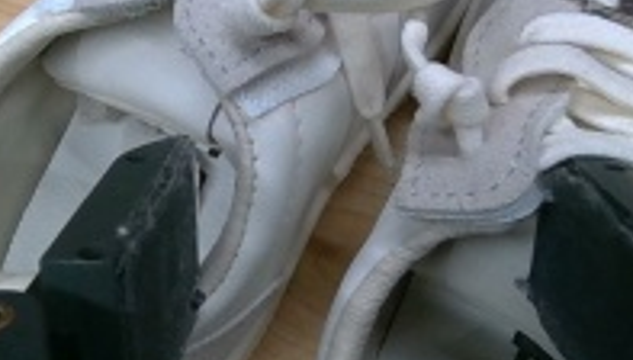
Looking at this photo, what's the depth of the surface at <40, 191>? No need to be exact. Answer in a sentence. From the viewpoint of this photo, the surface at <40, 191> is 138mm away.
As seen in the photo, which lies farther from the camera: the surface at <287, 88> or the surface at <11, 351>? Answer in a sentence. Comparing the surface at <11, 351> and the surface at <287, 88>, the more distant object is the surface at <287, 88>.
what is distance of the surface at <249, 265> to the camera
No need to be exact. Answer in a sentence. From the lens, the surface at <249, 265> is about 100mm away.
Estimate the distance from the camera to the surface at <139, 249>. No need to be exact. Answer in a sentence. The surface at <139, 249> is at a depth of 74mm.
Estimate the distance that separates the surface at <249, 265> and the surface at <287, 88>. No need to be exact. Answer in a sentence. The surface at <249, 265> and the surface at <287, 88> are 29mm apart.
What is the distance between the camera and the surface at <515, 72>? No need to be exact. Answer in a sentence. The image puts the surface at <515, 72> at a depth of 115mm.
